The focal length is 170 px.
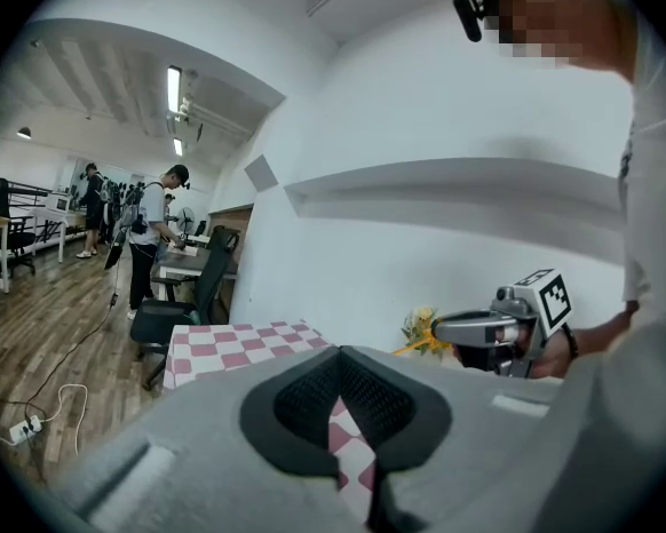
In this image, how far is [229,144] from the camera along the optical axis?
3405 millimetres

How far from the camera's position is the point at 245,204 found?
169.3 centimetres

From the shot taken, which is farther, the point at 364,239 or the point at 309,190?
the point at 309,190

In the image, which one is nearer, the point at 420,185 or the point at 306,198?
the point at 420,185

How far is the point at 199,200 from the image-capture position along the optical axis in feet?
15.384

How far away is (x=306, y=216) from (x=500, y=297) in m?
1.031

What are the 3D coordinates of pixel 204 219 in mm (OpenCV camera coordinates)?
(-4353, -1592, 5002)

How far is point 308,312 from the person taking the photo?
0.911m

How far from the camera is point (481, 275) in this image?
16.36 inches

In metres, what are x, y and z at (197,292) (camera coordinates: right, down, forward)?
(-1.053, 0.200, 1.150)

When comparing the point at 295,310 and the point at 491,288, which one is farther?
the point at 295,310

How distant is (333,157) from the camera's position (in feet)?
2.270

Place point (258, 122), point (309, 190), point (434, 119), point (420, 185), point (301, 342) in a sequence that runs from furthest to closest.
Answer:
point (258, 122), point (309, 190), point (301, 342), point (420, 185), point (434, 119)

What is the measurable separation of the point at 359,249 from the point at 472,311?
21.82 inches

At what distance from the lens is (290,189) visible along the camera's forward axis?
1021mm

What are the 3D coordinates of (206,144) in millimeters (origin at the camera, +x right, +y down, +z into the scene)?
(-3390, -3223, 3450)

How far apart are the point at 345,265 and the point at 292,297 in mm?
436

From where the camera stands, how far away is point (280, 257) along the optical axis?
1.077 metres

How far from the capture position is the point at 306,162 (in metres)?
0.849

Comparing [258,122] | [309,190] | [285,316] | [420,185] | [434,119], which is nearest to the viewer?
[434,119]

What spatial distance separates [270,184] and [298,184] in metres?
0.277

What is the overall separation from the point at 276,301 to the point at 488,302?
109.5 centimetres

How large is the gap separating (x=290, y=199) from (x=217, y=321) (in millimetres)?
1807
